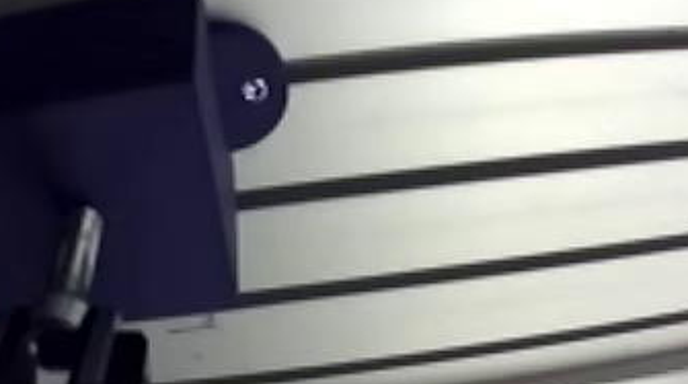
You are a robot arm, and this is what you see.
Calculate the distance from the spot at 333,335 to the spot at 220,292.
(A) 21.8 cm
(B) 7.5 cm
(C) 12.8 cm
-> C
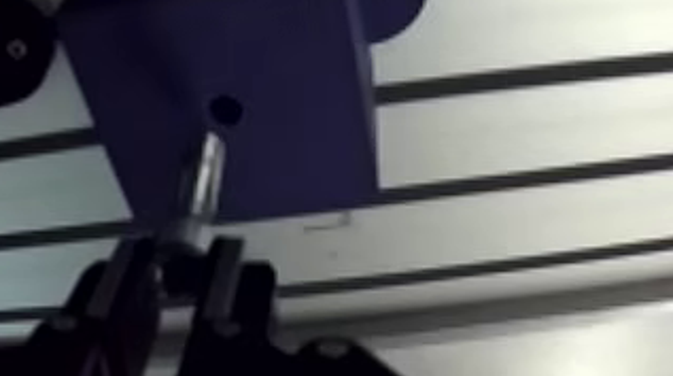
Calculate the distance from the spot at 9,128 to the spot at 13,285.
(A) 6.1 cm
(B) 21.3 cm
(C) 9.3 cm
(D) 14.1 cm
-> C
